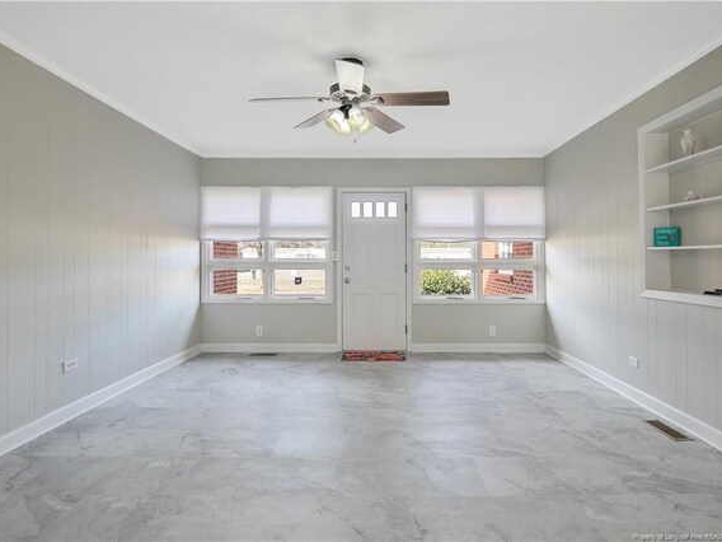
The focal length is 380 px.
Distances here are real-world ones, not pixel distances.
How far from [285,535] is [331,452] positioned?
0.72m

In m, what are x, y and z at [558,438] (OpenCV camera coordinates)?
(1.30, 1.10, 2.52)

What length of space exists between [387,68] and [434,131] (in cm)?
146

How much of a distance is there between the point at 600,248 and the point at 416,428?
2.55 m

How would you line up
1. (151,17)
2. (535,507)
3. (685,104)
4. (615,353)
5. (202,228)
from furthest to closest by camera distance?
(202,228), (615,353), (685,104), (151,17), (535,507)

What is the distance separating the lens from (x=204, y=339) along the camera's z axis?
4.97m

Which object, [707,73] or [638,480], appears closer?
[638,480]

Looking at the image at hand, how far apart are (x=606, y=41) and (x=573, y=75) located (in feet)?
1.54

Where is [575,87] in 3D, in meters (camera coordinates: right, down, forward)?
(1.74, -1.49, 3.10)

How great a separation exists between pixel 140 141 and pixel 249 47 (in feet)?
6.09

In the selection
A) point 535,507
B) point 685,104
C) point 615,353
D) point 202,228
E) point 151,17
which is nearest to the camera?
point 535,507

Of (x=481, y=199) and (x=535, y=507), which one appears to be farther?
(x=481, y=199)

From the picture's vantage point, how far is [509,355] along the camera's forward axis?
474cm

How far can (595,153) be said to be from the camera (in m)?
3.78

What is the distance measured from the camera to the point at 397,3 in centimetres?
210

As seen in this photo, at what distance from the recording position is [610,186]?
3.52m

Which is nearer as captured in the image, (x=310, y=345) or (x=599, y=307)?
(x=599, y=307)

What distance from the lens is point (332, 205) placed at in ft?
16.3

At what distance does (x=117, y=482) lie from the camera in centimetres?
203

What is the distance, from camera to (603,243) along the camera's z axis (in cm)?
365

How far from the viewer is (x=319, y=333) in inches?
196

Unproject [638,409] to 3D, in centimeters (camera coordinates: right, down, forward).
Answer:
(221, 110, 303)

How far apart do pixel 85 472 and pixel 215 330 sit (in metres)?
2.88
